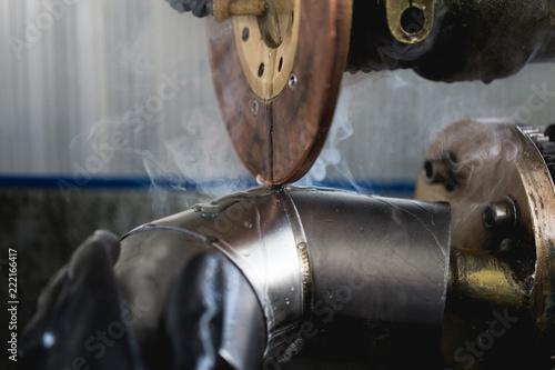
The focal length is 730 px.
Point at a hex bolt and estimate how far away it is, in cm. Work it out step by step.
Pixel: (501, 215)
Edges: (482, 222), (517, 207)
Size in the image = √((517 - 482)² + (222 - 207)²) = 38 px
Physical size ≈ 3.0 cm
Distance = focal length × physical size / size in the image = 730 × 3.0 / 38 = 57.6 cm
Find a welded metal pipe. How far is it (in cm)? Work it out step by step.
Pixel: (302, 260)
Edges: (115, 267), (448, 257)
Size in the image = √((448 - 115)² + (267 - 257)²) = 333 px
Physical size ≈ 23.5 cm
Distance = focal length × physical size / size in the image = 730 × 23.5 / 333 = 51.5 cm
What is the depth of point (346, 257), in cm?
51.9
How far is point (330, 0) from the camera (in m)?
0.445
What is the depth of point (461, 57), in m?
0.591
